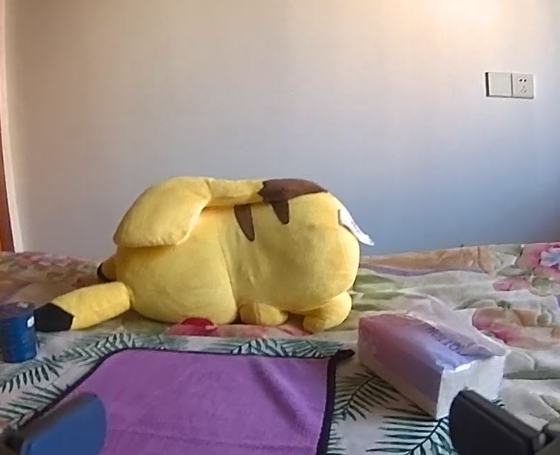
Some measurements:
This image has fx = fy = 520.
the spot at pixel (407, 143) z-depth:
171 centimeters
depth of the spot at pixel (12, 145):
196 centimeters
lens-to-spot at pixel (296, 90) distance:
174 centimeters
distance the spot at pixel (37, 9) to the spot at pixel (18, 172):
68 centimeters
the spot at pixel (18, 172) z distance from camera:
198 centimeters
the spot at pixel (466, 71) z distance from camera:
163 centimeters
